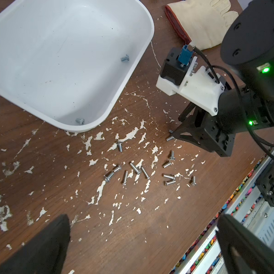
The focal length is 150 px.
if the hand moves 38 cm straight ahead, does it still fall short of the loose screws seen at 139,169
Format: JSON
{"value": false}
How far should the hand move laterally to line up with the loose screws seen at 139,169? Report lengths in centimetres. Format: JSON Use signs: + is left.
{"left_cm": 0.4}
